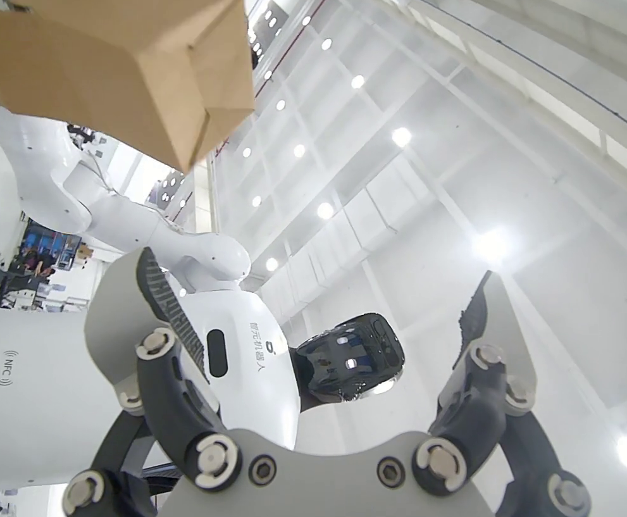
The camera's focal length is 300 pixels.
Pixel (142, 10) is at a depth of 15.1cm.
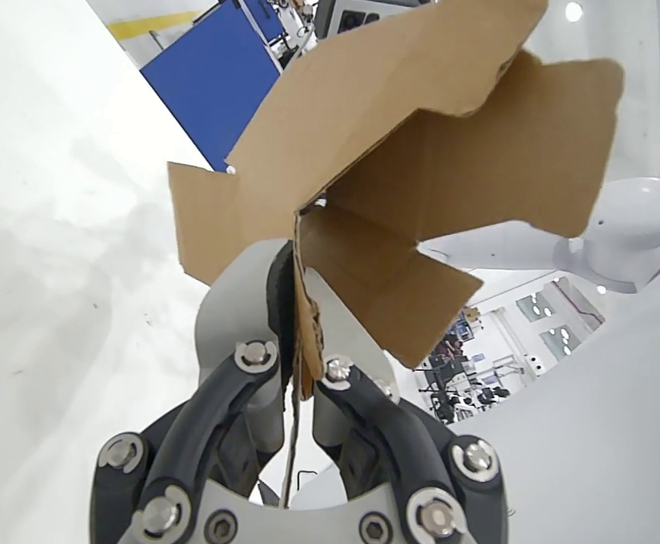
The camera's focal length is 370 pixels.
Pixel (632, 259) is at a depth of 45.2cm.
